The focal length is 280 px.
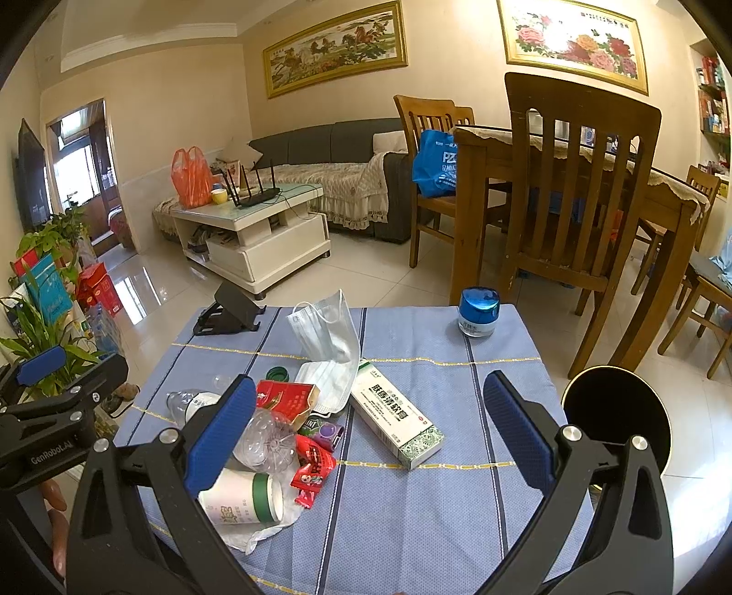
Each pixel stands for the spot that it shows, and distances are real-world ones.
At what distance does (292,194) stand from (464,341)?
1303 mm

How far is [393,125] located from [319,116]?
1019mm

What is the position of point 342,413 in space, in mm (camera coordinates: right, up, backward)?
(-34, -146, -326)

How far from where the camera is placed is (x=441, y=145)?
3.898 ft

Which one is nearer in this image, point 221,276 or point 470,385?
point 470,385

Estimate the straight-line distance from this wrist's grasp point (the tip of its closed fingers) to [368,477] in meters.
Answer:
0.198

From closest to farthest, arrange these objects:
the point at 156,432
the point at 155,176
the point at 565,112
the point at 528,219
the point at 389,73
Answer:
the point at 156,432 < the point at 565,112 < the point at 528,219 < the point at 389,73 < the point at 155,176

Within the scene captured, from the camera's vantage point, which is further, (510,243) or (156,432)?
(510,243)

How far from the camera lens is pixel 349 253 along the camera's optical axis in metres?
1.759

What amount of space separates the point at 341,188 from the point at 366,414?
173.6cm

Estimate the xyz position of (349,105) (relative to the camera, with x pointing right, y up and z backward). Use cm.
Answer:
(-19.6, 187.4, -231.0)

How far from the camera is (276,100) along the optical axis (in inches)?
105.87

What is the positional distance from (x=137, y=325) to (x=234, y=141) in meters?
2.792

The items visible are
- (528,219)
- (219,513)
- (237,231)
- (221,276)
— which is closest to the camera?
(219,513)

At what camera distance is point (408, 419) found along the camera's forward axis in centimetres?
28.2

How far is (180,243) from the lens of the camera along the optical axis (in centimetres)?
236.8

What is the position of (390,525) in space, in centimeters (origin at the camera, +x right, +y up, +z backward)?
(2.0, -22.1, -20.2)

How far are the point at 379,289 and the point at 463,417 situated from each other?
1122 millimetres

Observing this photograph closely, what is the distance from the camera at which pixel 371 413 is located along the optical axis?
29.4 centimetres

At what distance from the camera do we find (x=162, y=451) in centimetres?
5.4

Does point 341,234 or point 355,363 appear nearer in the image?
point 355,363

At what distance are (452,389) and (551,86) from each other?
69.0cm

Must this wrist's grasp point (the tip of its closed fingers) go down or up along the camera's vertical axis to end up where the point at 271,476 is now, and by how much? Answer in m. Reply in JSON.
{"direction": "down", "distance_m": 0.140}

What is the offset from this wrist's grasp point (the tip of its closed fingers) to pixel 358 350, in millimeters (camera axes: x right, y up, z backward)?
(-15, -34, -228)

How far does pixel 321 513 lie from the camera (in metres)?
0.217

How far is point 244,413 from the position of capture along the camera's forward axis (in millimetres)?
94

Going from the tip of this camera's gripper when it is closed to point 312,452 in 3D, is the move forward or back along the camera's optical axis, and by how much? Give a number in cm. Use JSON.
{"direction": "forward", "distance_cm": 11.8}
